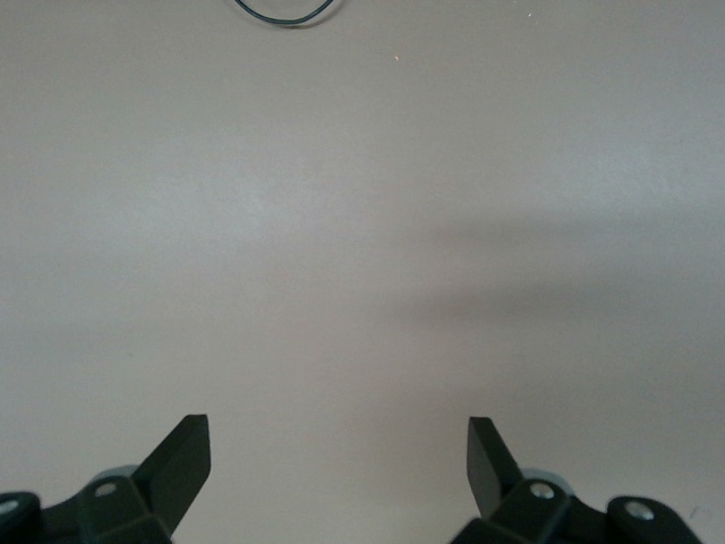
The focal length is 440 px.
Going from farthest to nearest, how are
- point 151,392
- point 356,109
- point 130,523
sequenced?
1. point 151,392
2. point 356,109
3. point 130,523

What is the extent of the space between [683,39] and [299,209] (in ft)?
1.619

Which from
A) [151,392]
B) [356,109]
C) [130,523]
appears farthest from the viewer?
[151,392]

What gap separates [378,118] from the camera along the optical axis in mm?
537

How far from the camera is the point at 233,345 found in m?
0.580

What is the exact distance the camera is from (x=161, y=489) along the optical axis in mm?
112

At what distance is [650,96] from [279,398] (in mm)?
593

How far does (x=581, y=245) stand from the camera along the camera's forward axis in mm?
541

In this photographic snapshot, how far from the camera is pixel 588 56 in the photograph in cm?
51.8

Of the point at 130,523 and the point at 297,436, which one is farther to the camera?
the point at 297,436

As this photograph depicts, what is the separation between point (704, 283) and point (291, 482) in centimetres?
59.1

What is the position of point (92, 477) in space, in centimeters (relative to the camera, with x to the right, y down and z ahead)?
(-41.2, 30.1, 65.8)

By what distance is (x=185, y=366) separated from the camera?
1.923 feet

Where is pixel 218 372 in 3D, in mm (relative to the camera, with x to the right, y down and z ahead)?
(-197, 126, 585)

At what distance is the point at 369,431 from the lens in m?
0.588

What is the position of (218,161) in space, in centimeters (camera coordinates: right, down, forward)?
(-18.6, -14.7, 55.1)

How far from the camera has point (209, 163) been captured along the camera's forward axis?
552 millimetres

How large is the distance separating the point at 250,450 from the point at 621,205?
57.2 cm

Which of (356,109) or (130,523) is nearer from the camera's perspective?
(130,523)

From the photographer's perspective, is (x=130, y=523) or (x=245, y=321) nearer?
(x=130, y=523)

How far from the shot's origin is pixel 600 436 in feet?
1.881

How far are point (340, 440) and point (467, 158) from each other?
15.82 inches

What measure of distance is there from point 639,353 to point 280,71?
1.879ft
